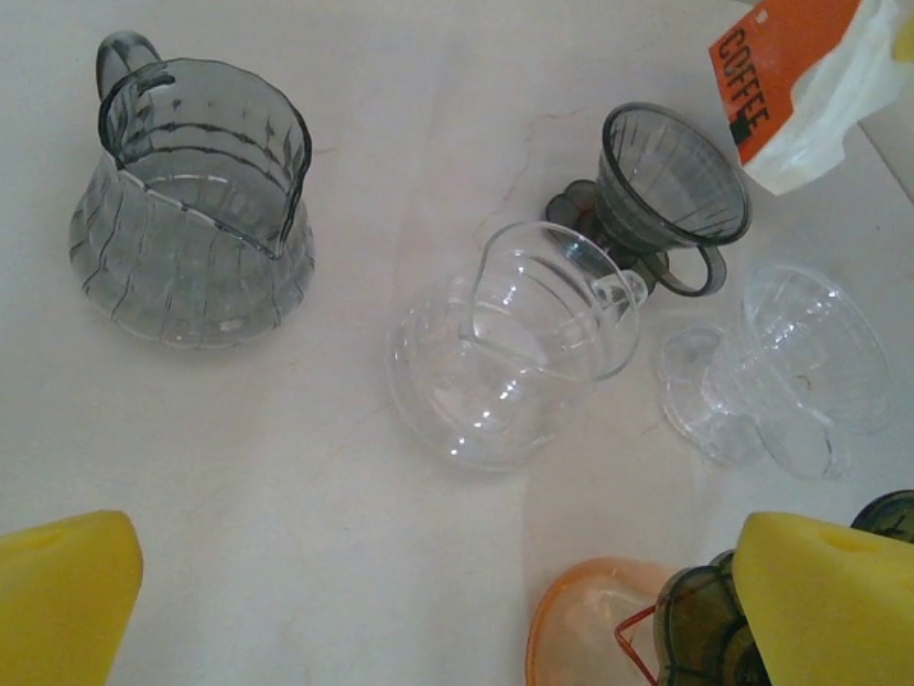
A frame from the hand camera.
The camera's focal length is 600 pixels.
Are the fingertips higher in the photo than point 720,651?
Yes.
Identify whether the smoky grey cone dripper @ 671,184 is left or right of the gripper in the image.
Horizontally, the smoky grey cone dripper @ 671,184 is offset from the gripper to the right.
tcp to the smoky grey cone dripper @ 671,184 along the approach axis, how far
Counting only the direction the gripper points, the smoky grey cone dripper @ 671,184 is ahead of the jaw tips by 33 cm.
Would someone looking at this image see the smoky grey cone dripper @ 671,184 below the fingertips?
No.
